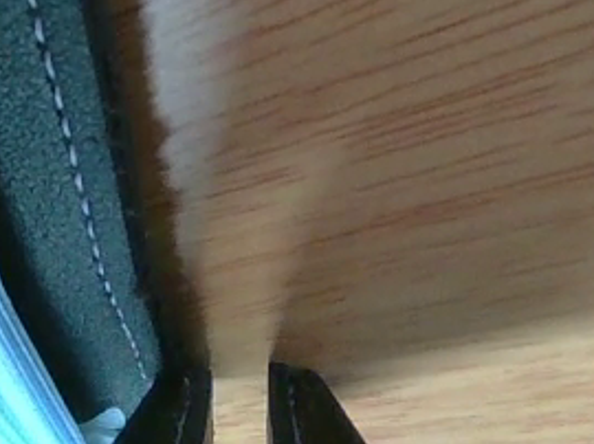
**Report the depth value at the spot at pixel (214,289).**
approximately 84 mm

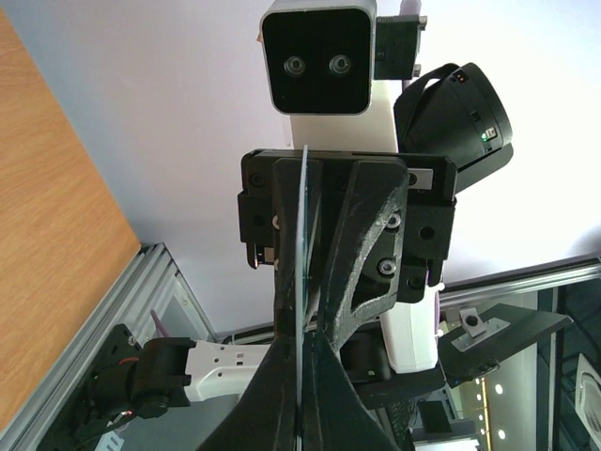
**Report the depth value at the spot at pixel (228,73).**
approximately 586 mm

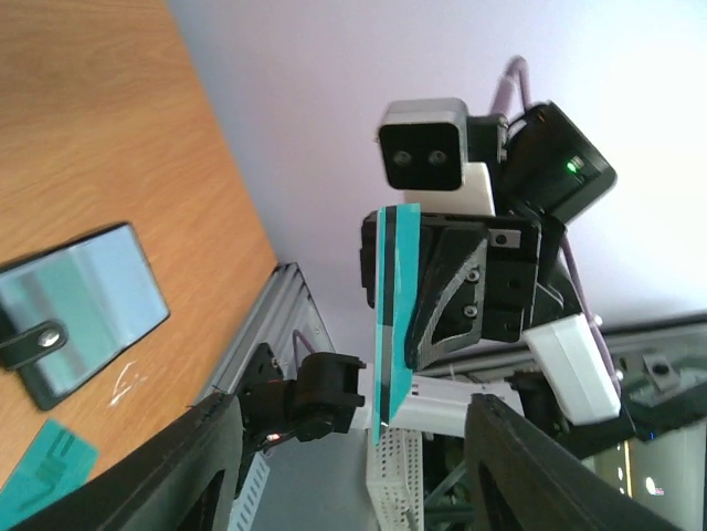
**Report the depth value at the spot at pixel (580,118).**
approximately 608 mm

